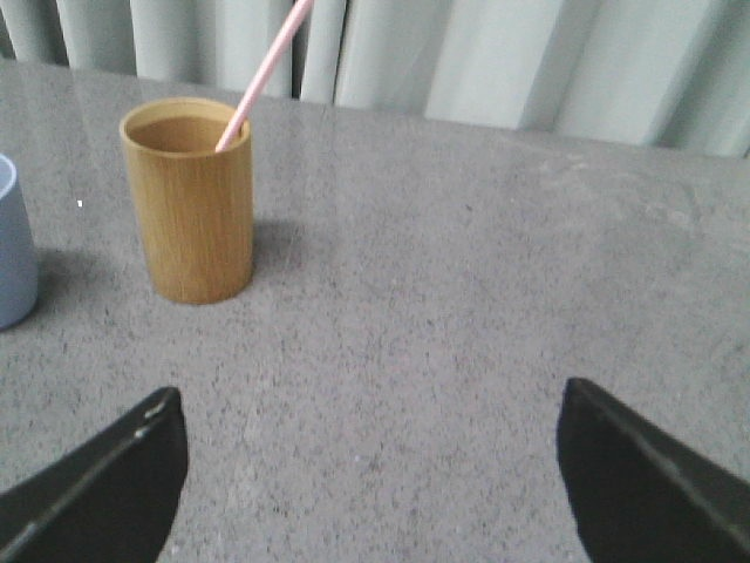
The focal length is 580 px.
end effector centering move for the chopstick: Left 7.5 cm, up 5.9 cm
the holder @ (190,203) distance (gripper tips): 29.3 cm
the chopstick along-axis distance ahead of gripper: 30.7 cm
